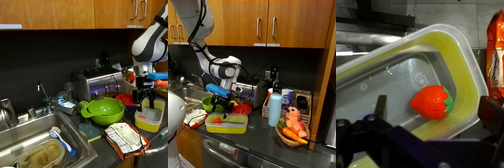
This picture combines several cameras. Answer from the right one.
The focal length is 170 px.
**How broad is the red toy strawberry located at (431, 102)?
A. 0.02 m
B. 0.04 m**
B

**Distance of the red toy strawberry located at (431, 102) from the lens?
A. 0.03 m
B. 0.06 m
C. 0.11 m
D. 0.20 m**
D

